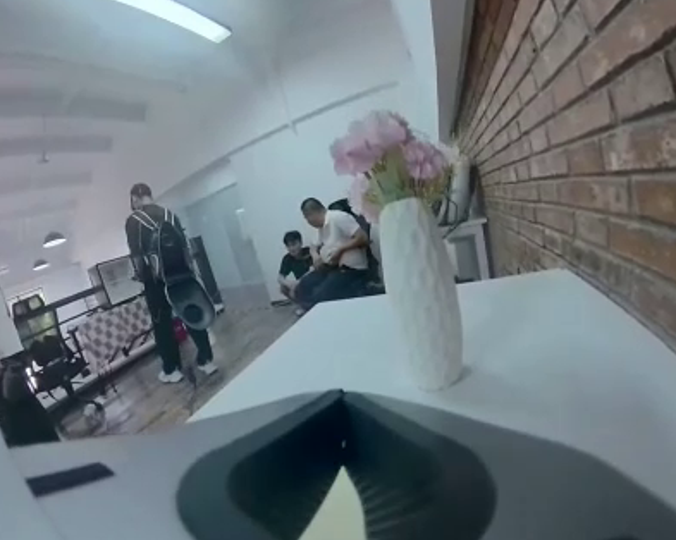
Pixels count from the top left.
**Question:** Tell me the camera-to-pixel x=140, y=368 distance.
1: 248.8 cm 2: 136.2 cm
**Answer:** 1

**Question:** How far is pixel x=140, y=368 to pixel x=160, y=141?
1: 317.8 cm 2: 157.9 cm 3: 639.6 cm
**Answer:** 1

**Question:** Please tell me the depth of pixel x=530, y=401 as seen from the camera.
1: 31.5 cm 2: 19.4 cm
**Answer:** 2

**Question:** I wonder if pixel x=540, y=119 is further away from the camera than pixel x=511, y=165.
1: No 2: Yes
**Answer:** 1

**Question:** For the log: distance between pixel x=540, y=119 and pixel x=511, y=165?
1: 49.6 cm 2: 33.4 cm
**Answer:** 2

